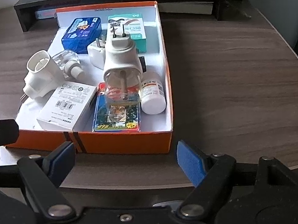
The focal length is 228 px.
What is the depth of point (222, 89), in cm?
33.1
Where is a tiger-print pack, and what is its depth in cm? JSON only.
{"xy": [117, 117], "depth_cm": 28.3}
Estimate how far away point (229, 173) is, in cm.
7.5
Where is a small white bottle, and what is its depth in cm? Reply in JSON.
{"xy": [153, 96], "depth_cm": 28.7}
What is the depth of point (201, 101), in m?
0.318
